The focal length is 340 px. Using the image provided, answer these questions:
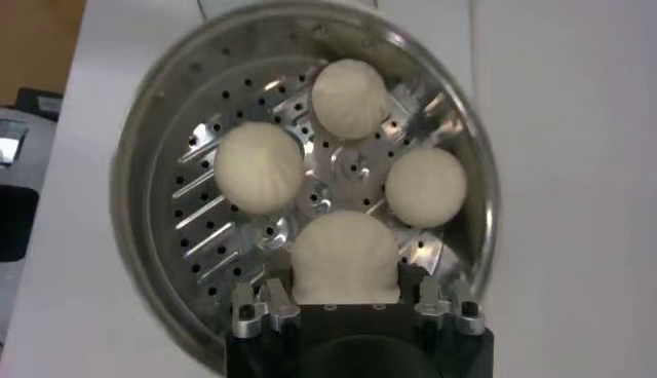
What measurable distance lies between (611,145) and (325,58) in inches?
16.99

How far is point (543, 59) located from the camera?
49.9 cm

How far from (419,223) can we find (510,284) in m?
0.252

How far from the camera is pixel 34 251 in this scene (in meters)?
0.374

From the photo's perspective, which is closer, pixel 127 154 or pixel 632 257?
pixel 127 154

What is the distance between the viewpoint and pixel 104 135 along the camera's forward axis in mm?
417

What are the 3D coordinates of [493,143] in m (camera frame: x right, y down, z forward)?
(0.256, -0.082, 0.532)

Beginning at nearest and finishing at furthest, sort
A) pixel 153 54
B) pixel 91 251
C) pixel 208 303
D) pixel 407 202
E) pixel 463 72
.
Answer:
pixel 208 303 < pixel 407 202 < pixel 91 251 < pixel 153 54 < pixel 463 72

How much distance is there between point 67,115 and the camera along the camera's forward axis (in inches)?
16.20

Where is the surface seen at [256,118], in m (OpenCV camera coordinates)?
(-0.070, -0.072, 0.318)

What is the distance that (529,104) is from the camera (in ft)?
1.640

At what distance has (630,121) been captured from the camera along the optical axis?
1.617ft

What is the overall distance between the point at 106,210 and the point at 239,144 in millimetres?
246

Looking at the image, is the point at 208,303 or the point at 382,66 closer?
the point at 208,303

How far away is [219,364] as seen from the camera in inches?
8.30

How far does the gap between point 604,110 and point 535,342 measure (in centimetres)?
34.3

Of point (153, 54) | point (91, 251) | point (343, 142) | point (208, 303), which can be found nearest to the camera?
point (208, 303)

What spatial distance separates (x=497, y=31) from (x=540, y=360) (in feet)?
1.659

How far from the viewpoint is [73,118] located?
41.2 cm

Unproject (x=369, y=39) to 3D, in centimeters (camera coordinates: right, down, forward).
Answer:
(3.4, -13.9, 30.1)

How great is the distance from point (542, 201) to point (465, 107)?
24.7 cm

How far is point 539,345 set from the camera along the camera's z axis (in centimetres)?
42.2

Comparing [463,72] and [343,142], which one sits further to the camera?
[463,72]
